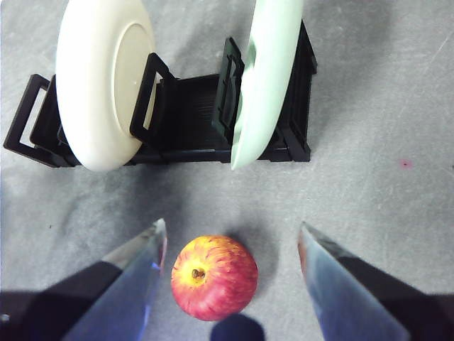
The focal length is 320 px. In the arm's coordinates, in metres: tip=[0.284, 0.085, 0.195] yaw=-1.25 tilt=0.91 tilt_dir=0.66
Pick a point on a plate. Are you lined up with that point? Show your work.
Plate: pixel (106, 40)
Going straight down, the gripper lands at: (312, 286)
Error right in the image ≈ -0.122 m
Error up in the image ≈ 0.181 m
Image right, in the arm's axes = (cos(yaw), sin(yaw)) = (cos(-1.25), sin(-1.25)) = (0.315, -0.949)
Image up, in the arm's axes = (-sin(yaw), cos(yaw)) = (0.949, 0.315)
Move = error right × image right + error up × image up = -0.122 × (0.315, -0.949) + 0.181 × (0.949, 0.315) = (0.133, 0.173) m
Target = tip + move = (0.284, 0.085) + (0.133, 0.173) = (0.417, 0.258) m
Length of the move = √(0.133² + 0.173²) = 0.218 m
Lined up (within 0.02 m)? 0.218 ≥ 0.02, so no
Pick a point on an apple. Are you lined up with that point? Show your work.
Apple: pixel (215, 273)
Going straight down, the gripper lands at: (312, 286)
Error right in the image ≈ -0.066 m
Error up in the image ≈ 0.005 m
Image right, in the arm's axes = (cos(yaw), sin(yaw)) = (cos(-1.25), sin(-1.25)) = (0.315, -0.949)
Image up, in the arm's axes = (-sin(yaw), cos(yaw)) = (0.949, 0.315)
Move = error right × image right + error up × image up = -0.066 × (0.315, -0.949) + 0.005 × (0.949, 0.315) = (-0.016, 0.064) m
Target = tip + move = (0.284, 0.085) + (-0.016, 0.064) = (0.268, 0.149) m
Length of the move = √((-0.016)² + 0.064²) = 0.066 m
Lined up (within 0.02 m)? 0.066 ≥ 0.02, so no
